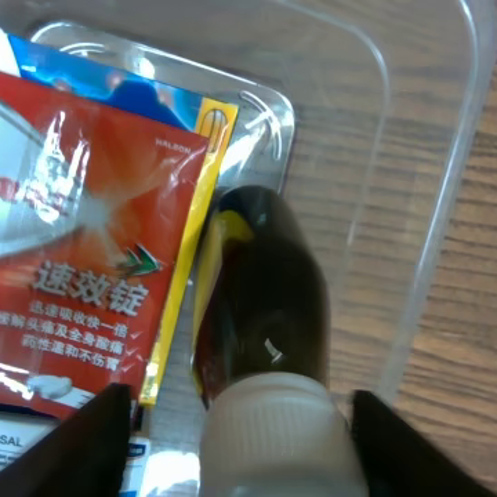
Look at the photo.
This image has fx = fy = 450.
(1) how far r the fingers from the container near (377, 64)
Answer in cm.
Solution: 17 cm
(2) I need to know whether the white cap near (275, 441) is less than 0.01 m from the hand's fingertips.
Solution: no
